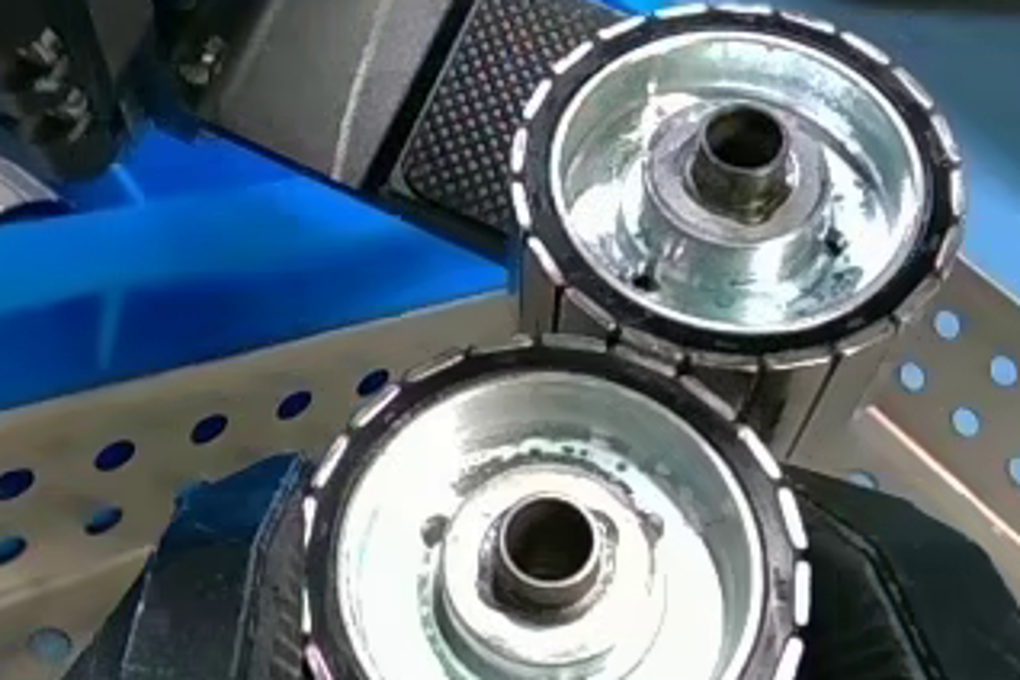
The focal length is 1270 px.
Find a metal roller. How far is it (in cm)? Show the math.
Pixel: (739, 184)
Opposite edges: (531, 105), (932, 301)
Span in pixels = sqrt((932 - 531)^2 + (301 - 105)^2) = 446 px
Physical span: about 3.3 cm
Depth = focal length * physical span / span in pixels = 1270 * 3.3 / 446 = 9.4 cm
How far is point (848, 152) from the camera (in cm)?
9.5
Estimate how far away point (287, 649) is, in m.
0.079
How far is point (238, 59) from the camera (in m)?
0.124
